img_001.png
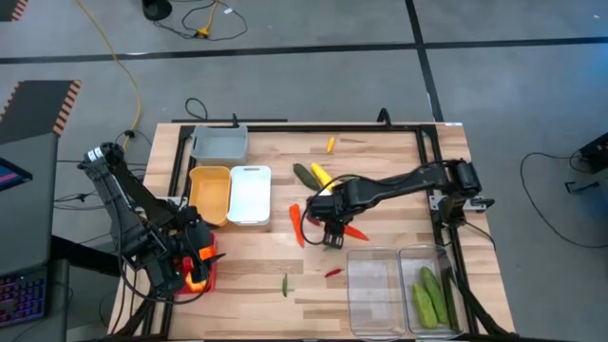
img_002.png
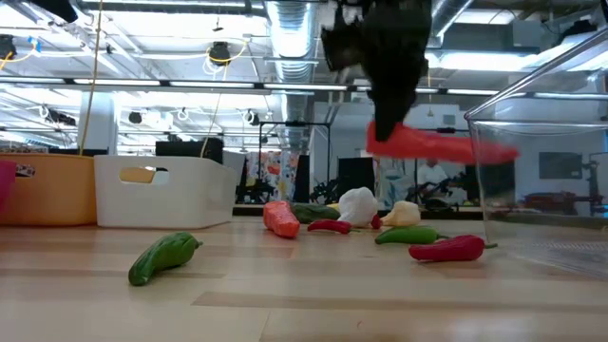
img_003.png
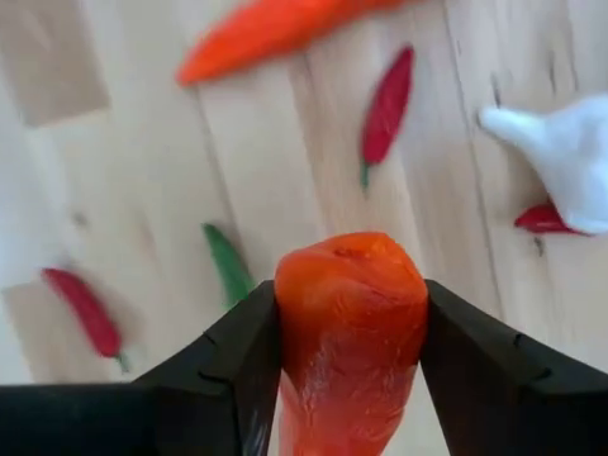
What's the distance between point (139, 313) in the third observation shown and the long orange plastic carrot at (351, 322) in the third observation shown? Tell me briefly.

Just about 16.6 centimetres.

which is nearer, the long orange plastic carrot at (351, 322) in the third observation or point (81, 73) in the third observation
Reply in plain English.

Closer: the long orange plastic carrot at (351, 322) in the third observation

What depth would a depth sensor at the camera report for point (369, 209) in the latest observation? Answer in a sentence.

The depth is 20.5 centimetres.

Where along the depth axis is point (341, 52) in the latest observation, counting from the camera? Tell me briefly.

19.3 centimetres from the camera.

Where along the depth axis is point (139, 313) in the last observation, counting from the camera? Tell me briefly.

21.9 centimetres or so.

